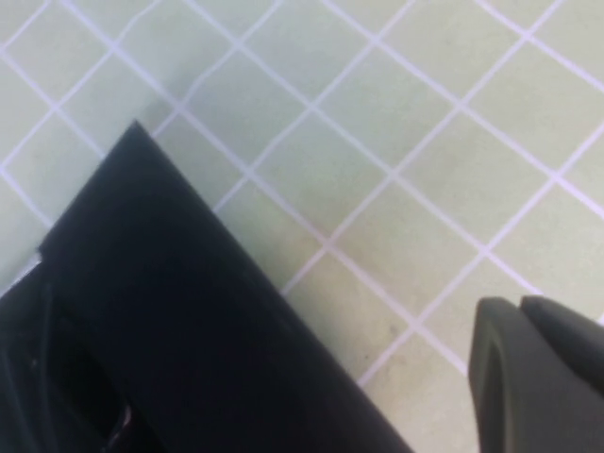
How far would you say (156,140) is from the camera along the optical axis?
26.2 cm

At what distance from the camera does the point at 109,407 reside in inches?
8.28

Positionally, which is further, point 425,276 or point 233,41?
point 233,41

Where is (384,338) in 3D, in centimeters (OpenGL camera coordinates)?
(3.3, -3.9, -22.5)

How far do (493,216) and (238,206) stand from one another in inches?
4.13

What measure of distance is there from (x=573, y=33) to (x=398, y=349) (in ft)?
0.477

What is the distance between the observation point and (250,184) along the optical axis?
24.8 cm

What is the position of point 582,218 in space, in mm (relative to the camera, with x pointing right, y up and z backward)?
(107, 8, -219)

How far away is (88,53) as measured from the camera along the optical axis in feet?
0.912

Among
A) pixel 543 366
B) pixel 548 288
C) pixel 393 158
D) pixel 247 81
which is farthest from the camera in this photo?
pixel 247 81

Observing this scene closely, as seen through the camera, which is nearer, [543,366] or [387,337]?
[543,366]

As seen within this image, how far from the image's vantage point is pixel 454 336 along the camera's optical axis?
0.220 metres

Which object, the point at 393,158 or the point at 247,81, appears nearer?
the point at 393,158

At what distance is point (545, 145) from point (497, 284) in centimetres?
5.8

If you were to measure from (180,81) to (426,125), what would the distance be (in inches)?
4.47

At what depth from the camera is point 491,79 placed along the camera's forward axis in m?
0.236

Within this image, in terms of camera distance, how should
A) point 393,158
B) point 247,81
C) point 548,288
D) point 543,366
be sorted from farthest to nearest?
point 247,81 > point 393,158 > point 548,288 > point 543,366

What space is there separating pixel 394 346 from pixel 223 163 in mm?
108

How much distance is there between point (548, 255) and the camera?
21.8 cm

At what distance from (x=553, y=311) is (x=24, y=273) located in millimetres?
234

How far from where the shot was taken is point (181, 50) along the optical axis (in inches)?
10.54

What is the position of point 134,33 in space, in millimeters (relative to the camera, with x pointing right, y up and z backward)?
(-79, 98, -275)

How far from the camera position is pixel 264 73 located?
0.257m
